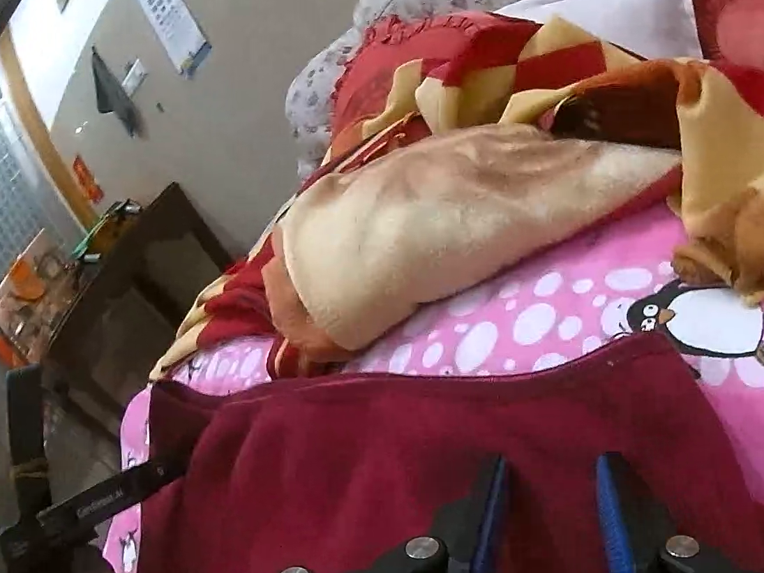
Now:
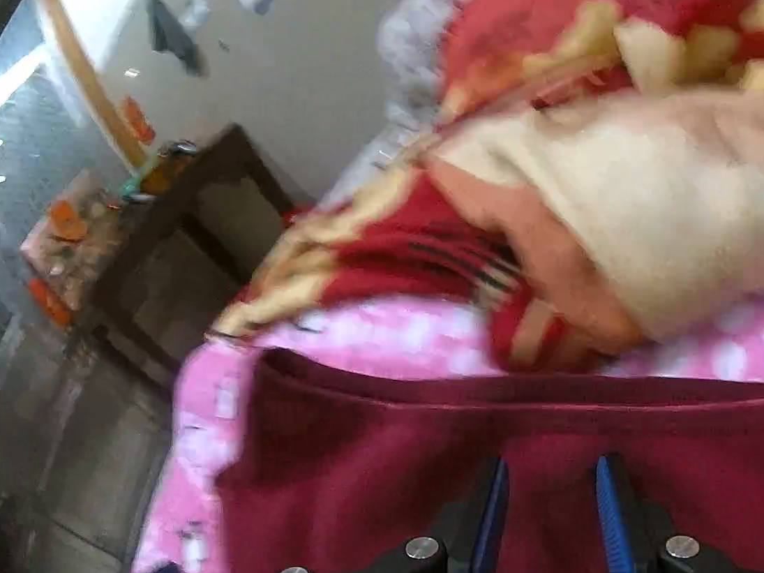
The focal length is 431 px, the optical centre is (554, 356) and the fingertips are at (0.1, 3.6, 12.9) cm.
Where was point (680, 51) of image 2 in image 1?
[456, 100]
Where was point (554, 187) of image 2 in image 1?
[292, 248]
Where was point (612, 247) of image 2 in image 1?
[312, 288]
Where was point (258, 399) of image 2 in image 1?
[156, 420]
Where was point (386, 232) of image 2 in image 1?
[233, 288]
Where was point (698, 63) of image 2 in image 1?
[478, 104]
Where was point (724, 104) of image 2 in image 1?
[433, 146]
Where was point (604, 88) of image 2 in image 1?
[406, 142]
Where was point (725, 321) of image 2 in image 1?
[410, 326]
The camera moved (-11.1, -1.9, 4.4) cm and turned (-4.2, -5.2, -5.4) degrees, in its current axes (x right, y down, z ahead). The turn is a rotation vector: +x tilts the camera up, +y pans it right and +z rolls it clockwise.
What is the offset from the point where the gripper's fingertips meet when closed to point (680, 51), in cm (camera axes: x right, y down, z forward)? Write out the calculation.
Match in image 1: (456, 100)
Lens distortion: too large to triangulate
Estimated depth ~ 21.9 cm
Right of the camera ~ 8.2 cm
Down from the camera ~ -19.8 cm
Offset = (right, down, depth) - fingertips = (8.2, -19.8, 21.9) - (0.1, 3.6, 12.9) = (8.1, -23.4, 9.0) cm
Would the fingertips close on that exact spot? no
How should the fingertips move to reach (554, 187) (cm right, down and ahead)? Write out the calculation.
Match in image 1: (292, 248)
Lens distortion: too large to triangulate
Estimated depth ~ 14.8 cm
Right of the camera ~ 0.0 cm
Down from the camera ~ -6.2 cm
Offset = (right, down, depth) - fingertips = (0.0, -6.2, 14.8) - (0.1, 3.6, 12.9) = (-0.1, -9.8, 1.9) cm
Would the fingertips close on that exact spot? no
